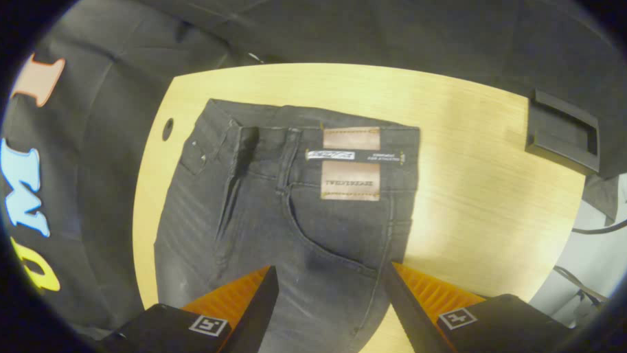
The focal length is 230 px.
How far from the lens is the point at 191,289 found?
0.264 metres

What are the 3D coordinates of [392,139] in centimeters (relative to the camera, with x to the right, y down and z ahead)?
(5.7, -3.0, 14.9)

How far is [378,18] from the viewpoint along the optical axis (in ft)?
1.077

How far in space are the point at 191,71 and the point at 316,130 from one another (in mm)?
696

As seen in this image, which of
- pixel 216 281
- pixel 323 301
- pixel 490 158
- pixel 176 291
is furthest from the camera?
pixel 176 291

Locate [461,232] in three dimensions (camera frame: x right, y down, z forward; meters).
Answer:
(0.110, 0.048, 0.132)

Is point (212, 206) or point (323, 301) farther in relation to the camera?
point (212, 206)

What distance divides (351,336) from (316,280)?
7.5 cm

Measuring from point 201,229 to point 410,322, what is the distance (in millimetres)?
259

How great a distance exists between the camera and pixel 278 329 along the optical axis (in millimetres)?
174

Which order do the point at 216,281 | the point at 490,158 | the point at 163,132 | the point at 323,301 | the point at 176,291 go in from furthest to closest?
the point at 163,132, the point at 176,291, the point at 216,281, the point at 323,301, the point at 490,158

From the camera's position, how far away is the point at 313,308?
160mm

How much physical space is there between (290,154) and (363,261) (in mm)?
111

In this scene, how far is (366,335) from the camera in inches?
5.66

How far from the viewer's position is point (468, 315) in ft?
0.185

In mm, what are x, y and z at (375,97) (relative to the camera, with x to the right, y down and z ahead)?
(55, -80, 180)

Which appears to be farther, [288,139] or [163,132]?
[163,132]

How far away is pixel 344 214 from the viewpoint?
6.24 inches

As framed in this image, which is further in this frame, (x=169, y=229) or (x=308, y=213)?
(x=169, y=229)

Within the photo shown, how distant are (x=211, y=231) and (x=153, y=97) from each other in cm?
62.7

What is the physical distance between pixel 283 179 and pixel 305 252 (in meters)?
0.070

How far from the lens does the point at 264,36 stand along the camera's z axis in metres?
0.472

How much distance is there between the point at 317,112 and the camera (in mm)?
196
